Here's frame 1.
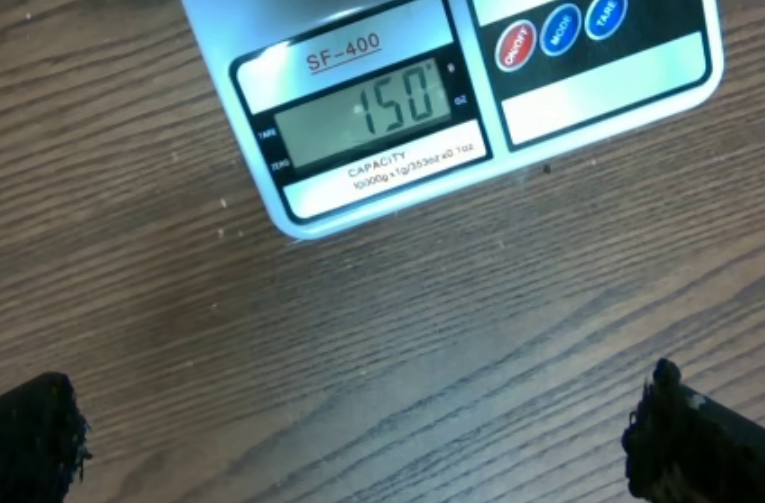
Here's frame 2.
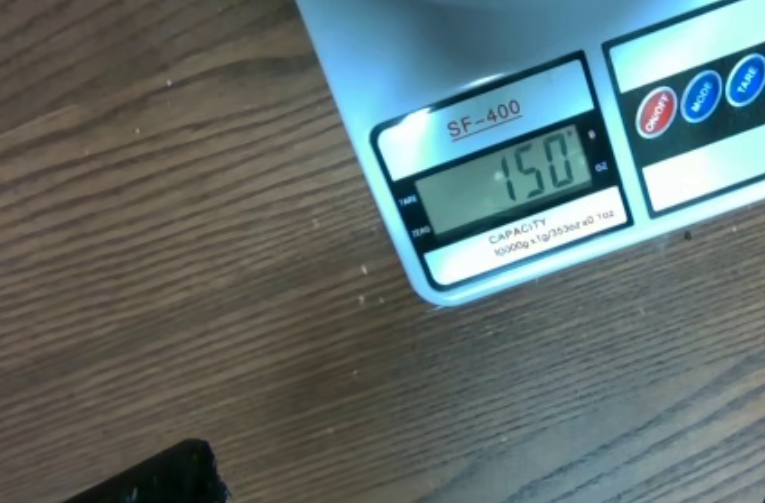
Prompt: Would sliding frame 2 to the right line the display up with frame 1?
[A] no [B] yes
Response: A

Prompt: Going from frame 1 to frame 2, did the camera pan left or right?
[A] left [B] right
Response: A

